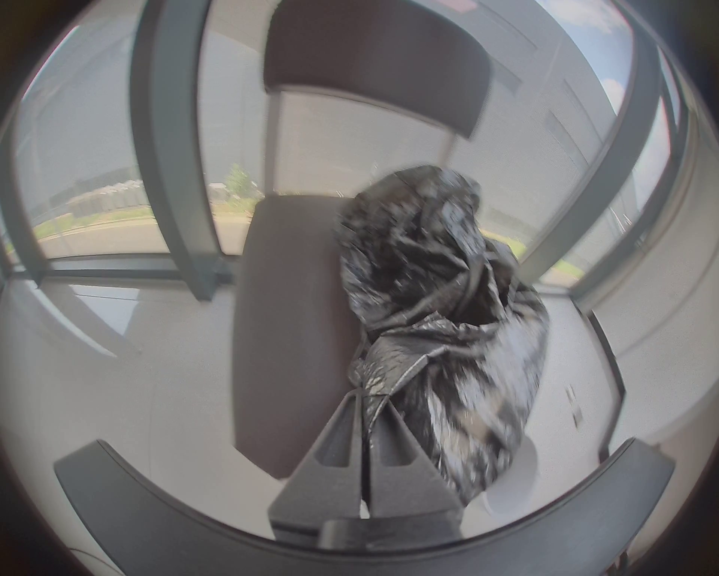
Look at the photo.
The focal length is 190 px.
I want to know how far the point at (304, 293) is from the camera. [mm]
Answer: 184 mm.
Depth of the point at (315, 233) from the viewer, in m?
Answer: 0.241 m.
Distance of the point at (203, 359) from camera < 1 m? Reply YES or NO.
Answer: YES.
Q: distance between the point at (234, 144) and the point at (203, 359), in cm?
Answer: 62.0 cm.
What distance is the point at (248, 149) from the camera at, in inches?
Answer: 16.7 in.
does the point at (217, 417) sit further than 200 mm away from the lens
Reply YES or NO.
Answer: YES.
